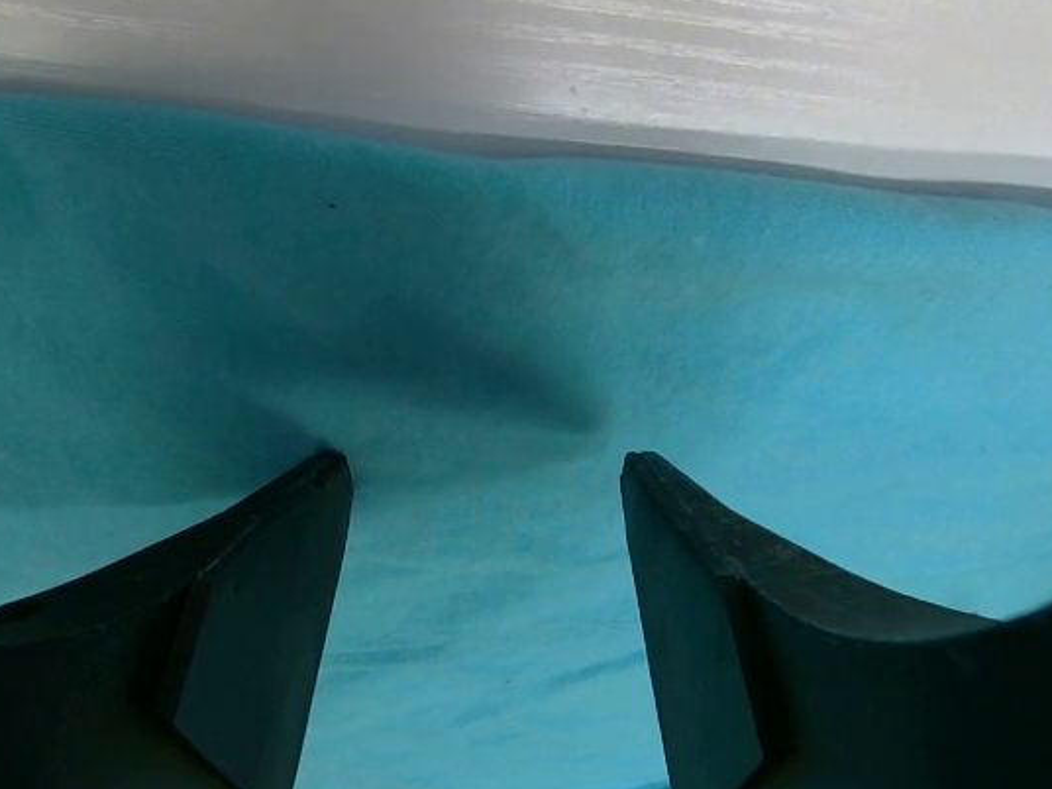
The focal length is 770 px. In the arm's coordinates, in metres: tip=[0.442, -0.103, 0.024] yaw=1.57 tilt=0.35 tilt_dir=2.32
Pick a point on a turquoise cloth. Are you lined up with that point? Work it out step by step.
Turquoise cloth: at (142, 303)
Spot straight below the gripper: (476, 444)
Error right in the image ≈ -0.051 m
Error up in the image ≈ 0.043 m
Image right, in the arm's axes = (cos(yaw), sin(yaw)) = (cos(1.57), sin(1.57)) = (0.001, 1.000)
Image up, in the arm's axes = (-sin(yaw), cos(yaw)) = (-1.000, 0.001)
Move = error right · image right + error up · image up = -0.051 · (0.001, 1.000) + 0.043 · (-1.000, 0.001) = (-0.043, -0.051) m
Goal = tip + move = (0.442, -0.103) + (-0.043, -0.051) = (0.399, -0.154) m
Distance to move = √((-0.043)² + (-0.051)²) = 0.067 m
Lined up (within 0.02 m)? 0.067 ≥ 0.02, so no
